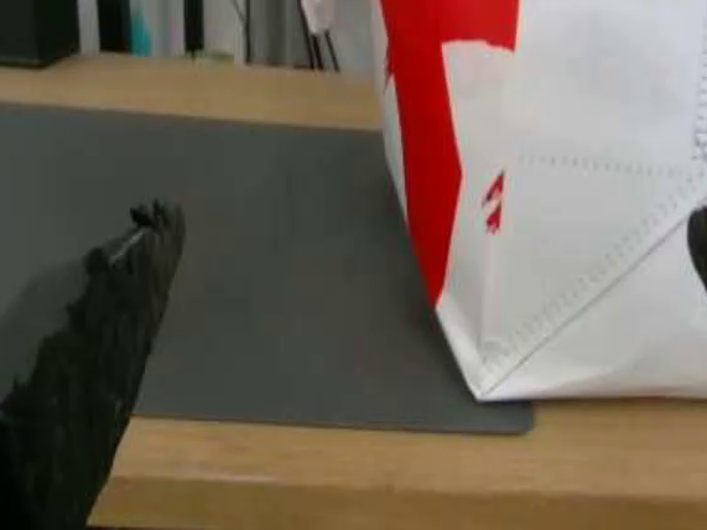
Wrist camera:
Looking through the camera, pixel 306,225 is about 48.4 centimetres away.
Of pixel 82,487 and pixel 155,61, the lower depth value goes to pixel 82,487.
Out of pixel 259,357 and pixel 576,289, closest to the camera is pixel 576,289.
